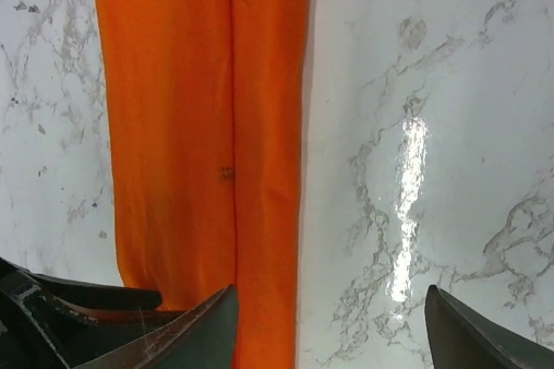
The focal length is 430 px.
8.6 centimetres forward along the gripper axis — would that still leave it short of the pinched orange cloth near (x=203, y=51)? Answer: Yep.
Estimate the left/right move needed to align the gripper with the pinched orange cloth. Report lengths in cm. Number only. Use signs: + is right. Answer: -7.1
